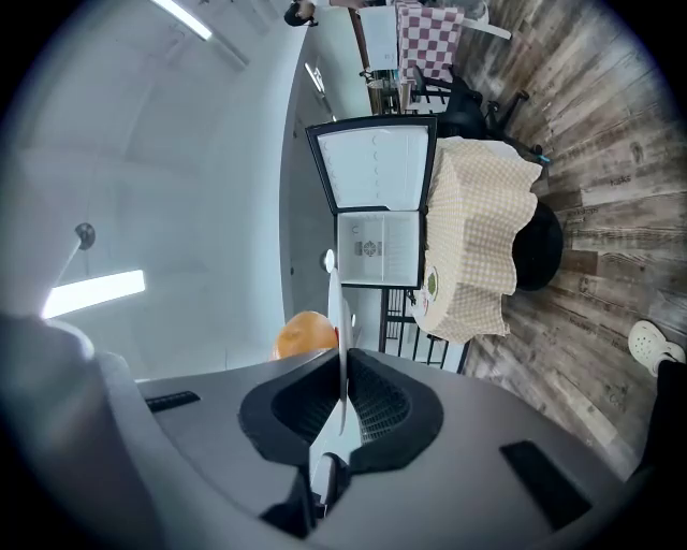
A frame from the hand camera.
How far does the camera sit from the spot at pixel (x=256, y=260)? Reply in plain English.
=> Along the camera's viewing axis, the spot at pixel (x=256, y=260) is 76.7 inches out.
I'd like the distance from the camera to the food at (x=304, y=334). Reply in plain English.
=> Measured from the camera, the food at (x=304, y=334) is 4.6 inches away.
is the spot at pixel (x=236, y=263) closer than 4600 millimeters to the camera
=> Yes.
